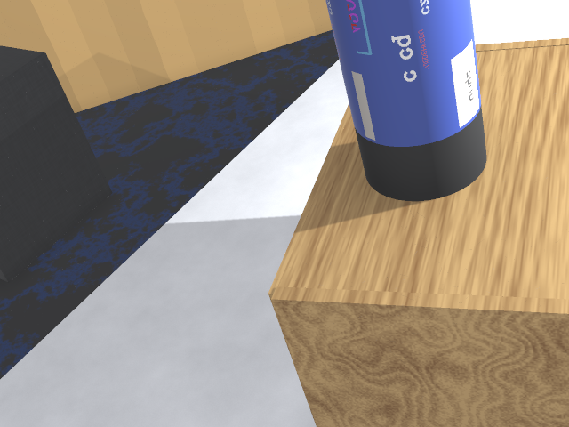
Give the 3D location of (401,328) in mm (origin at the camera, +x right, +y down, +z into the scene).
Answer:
(62, 61, 419)

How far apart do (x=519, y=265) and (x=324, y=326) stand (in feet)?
0.36

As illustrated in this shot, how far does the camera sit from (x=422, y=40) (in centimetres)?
40.4

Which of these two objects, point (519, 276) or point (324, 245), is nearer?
point (519, 276)

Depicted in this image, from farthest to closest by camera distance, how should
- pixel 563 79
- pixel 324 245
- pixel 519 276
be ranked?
pixel 563 79 > pixel 324 245 > pixel 519 276

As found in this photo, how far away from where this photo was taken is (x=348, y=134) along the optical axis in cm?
54.3

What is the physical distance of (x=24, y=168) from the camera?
233.5 cm

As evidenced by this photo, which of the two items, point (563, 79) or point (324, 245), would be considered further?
point (563, 79)

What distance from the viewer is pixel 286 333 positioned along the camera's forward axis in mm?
450

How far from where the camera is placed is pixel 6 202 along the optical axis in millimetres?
2312

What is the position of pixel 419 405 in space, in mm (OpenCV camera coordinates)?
(78, 111, 458)

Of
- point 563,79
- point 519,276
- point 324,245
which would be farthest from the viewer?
point 563,79

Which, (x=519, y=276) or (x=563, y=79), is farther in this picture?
(x=563, y=79)

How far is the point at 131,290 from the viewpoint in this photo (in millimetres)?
727

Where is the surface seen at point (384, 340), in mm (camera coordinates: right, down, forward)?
(54, 69, 429)

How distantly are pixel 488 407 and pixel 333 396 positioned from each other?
0.09m

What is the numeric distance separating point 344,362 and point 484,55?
0.26 m

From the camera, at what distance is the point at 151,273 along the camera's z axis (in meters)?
0.74

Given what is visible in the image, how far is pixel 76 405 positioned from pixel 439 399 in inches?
12.47

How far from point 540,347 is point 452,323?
4.4 centimetres

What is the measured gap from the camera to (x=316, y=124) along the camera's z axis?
87.0 centimetres

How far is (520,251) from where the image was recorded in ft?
1.37

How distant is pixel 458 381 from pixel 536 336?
59 mm
